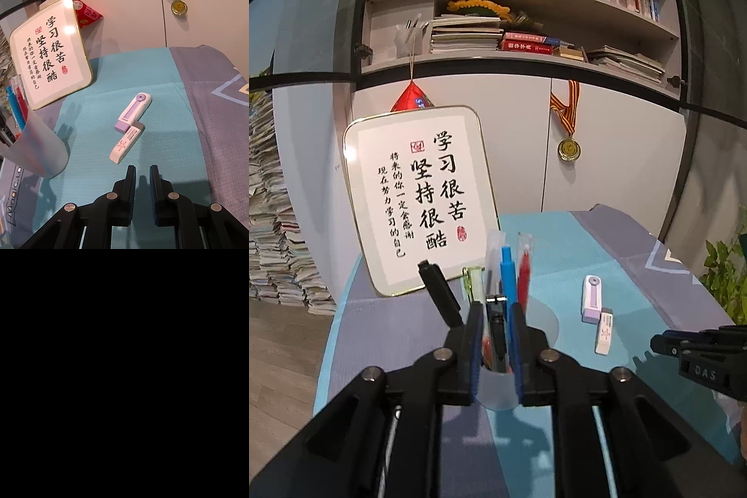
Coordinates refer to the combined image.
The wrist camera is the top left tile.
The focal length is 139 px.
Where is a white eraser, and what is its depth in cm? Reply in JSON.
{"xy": [126, 144], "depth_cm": 18.1}
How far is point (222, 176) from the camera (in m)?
0.15
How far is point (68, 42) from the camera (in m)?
0.22
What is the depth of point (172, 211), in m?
0.07
